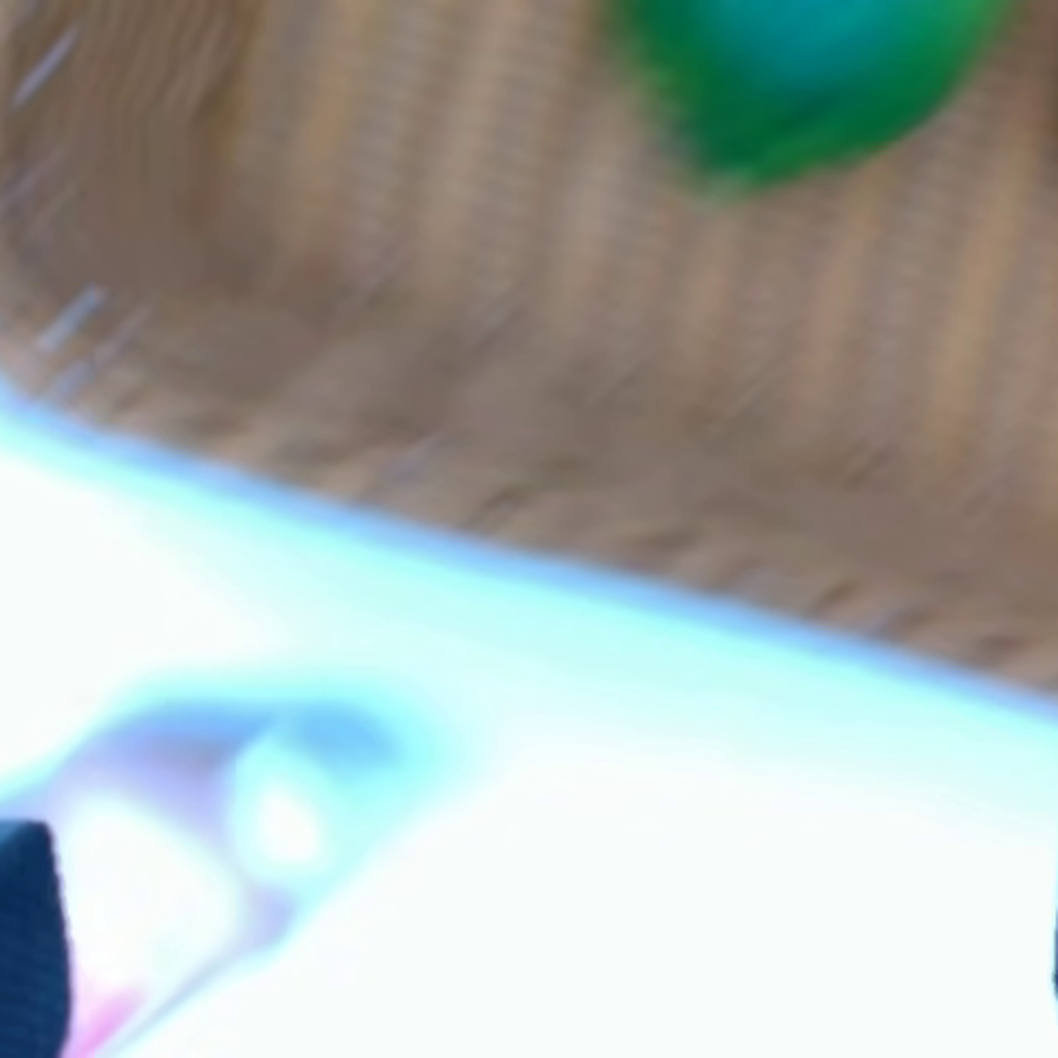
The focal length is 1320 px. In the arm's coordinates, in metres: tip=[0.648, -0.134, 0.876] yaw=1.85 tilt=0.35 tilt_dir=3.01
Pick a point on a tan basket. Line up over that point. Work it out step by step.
Tan basket: pixel (369, 252)
Where the gripper would land: (431, 646)
Gap right in the picture: about -0.012 m
Gap up in the picture: about 0.075 m
Picture right, in the arm's axes = (cos(yaw), sin(yaw)) = (cos(1.85), sin(1.85)) = (-0.276, 0.961)
Picture up, in the arm's axes = (-sin(yaw), cos(yaw)) = (-0.961, -0.276)
Move = gap right * picture right + gap up * picture up = -0.012 * (-0.276, 0.961) + 0.075 * (-0.961, -0.276) = (-0.069, -0.032) m
Goal = tip + move = (0.648, -0.134) + (-0.069, -0.032) = (0.579, -0.166) m
Length of the move = sqrt((-0.069)^2 + (-0.032)^2) = 0.076 m
Lined up to begin with (within 0.02 m)? 0.076 >= 0.02, so no
